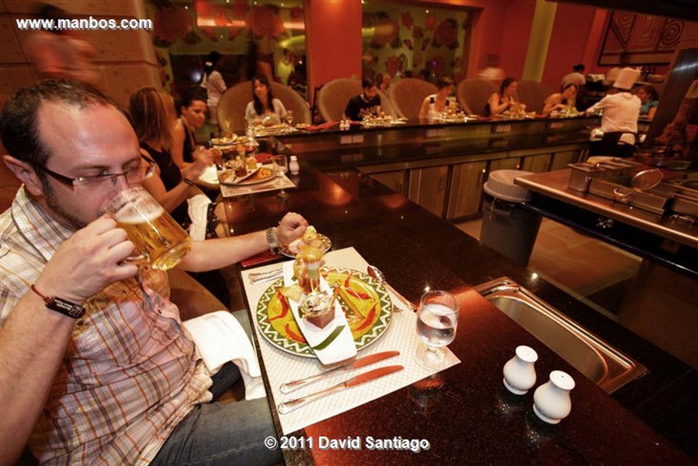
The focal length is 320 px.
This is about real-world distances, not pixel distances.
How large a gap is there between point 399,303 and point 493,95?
18.1 ft

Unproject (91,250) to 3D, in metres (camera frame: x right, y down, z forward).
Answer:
(-0.50, 0.03, 0.61)

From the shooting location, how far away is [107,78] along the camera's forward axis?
4.61 m

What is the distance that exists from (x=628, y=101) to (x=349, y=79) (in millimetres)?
3862

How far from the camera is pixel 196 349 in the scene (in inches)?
44.3

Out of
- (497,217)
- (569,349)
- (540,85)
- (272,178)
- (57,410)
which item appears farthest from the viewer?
(540,85)

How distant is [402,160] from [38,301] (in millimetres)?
2901

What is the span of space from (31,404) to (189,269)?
730 mm

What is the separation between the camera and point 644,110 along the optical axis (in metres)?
6.38

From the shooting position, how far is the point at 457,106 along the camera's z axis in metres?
4.75

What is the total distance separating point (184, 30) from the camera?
644 cm

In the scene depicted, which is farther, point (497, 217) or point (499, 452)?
point (497, 217)

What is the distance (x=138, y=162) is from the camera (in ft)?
2.97

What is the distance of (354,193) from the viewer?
2.13 metres

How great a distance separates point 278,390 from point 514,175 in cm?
264

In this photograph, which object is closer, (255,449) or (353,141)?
(255,449)

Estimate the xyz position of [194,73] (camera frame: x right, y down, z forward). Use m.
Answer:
(-3.31, -3.43, 6.78)

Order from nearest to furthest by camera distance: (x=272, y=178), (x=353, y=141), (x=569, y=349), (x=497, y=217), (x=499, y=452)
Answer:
(x=499, y=452)
(x=569, y=349)
(x=272, y=178)
(x=497, y=217)
(x=353, y=141)

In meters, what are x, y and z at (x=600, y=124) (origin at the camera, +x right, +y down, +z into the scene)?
(4.01, -1.73, 5.03)

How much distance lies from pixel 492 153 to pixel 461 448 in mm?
3632

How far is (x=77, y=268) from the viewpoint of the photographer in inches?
24.1

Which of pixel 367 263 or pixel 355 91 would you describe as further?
pixel 355 91

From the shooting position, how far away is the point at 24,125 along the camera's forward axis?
2.50ft
